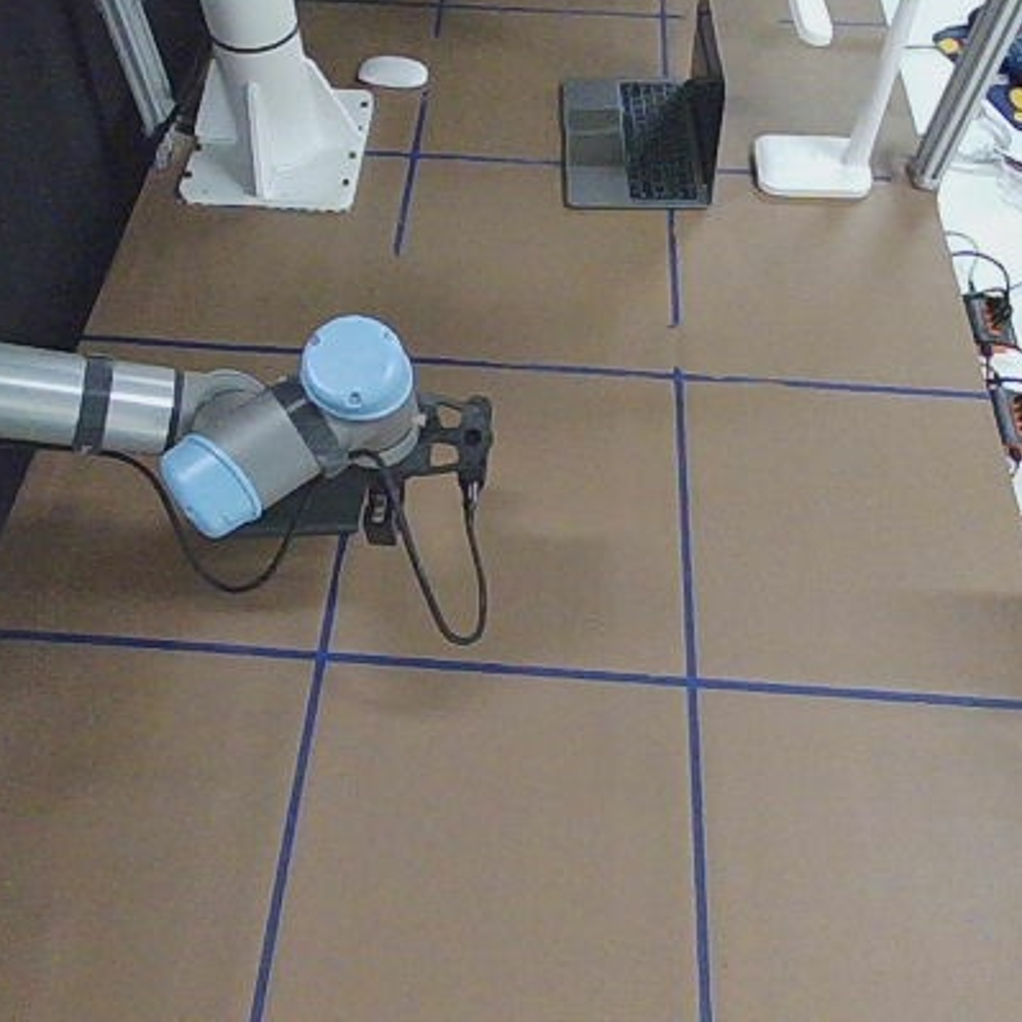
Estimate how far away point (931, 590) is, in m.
1.07
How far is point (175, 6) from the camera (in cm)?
129.6
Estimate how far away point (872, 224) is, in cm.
139.9
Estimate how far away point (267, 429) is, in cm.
67.6
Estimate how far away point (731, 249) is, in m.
1.37
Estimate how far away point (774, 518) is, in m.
1.12
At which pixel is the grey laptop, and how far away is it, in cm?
(628, 139), 149.3 cm
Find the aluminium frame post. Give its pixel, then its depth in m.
(1000, 39), 1.220 m
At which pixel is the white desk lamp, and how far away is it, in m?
(841, 165), 1.442 m
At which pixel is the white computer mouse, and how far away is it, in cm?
(377, 70), 158.1 cm
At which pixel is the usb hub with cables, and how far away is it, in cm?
(989, 308), 138.7 cm
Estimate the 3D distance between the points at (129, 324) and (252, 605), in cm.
45.8
